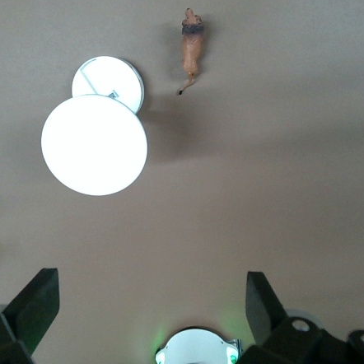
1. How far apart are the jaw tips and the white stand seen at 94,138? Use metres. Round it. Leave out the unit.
0.23
